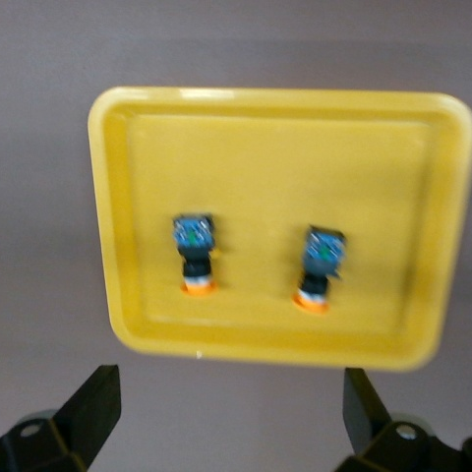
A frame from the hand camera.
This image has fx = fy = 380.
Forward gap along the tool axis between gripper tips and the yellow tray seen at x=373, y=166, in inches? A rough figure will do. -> About 8 in.
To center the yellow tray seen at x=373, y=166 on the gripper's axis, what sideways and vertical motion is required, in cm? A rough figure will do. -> Move the gripper 12 cm to the right and 10 cm up.
